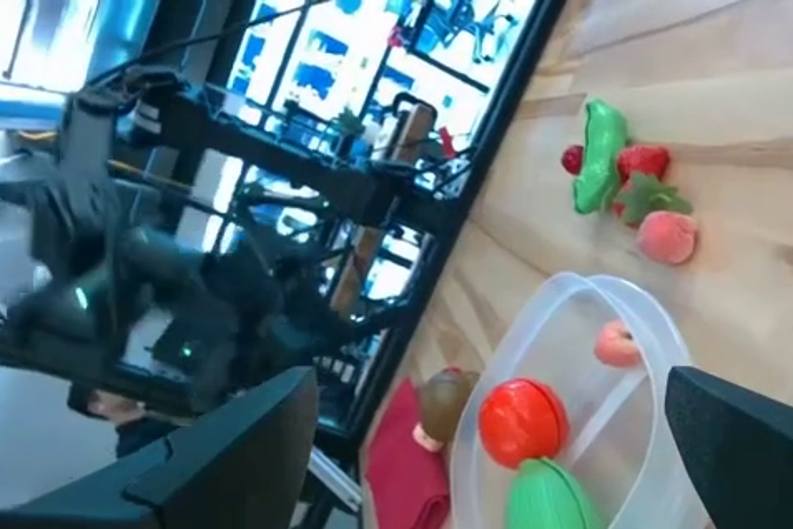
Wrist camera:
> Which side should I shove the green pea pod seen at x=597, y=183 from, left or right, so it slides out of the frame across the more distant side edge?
right
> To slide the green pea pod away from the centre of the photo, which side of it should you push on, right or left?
left
